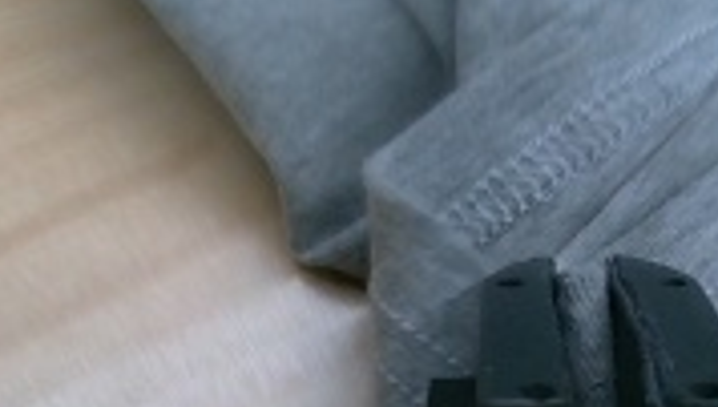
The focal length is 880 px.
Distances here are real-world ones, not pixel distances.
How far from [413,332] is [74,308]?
0.175 ft

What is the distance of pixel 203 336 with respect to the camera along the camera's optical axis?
0.126 meters

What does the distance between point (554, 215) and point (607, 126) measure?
0.014m

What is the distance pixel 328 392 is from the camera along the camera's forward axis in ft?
0.397

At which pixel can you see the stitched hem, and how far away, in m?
[530,179], 0.104 m

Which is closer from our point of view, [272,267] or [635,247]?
[635,247]

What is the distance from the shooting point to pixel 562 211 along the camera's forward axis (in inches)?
4.14

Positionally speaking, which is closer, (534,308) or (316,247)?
(534,308)

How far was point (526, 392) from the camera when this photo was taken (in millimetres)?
75

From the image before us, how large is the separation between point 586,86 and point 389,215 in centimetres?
3.2

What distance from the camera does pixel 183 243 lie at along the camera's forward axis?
133 mm

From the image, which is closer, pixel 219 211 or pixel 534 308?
pixel 534 308

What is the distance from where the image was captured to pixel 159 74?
15.1 cm

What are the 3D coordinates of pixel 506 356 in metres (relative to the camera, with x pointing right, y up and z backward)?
(0.014, -0.014, -0.081)

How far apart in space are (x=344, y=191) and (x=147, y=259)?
0.035m

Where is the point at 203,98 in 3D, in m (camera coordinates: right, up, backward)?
(-0.024, 0.017, -0.149)

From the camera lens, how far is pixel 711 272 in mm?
103

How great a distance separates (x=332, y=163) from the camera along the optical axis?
0.113 metres
